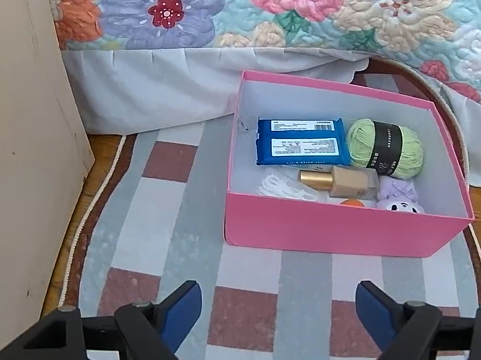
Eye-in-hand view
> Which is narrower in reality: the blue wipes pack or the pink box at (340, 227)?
the blue wipes pack
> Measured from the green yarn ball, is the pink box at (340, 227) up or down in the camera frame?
down
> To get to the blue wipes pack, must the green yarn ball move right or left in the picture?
left
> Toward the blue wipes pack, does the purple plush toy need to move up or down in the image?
up
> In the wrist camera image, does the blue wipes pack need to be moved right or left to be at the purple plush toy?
right
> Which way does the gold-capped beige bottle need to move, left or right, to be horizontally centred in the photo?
left
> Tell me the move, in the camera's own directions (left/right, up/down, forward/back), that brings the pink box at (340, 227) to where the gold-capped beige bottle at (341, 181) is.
right by 1.8 cm, then up by 5.6 cm, then forward by 8.4 cm
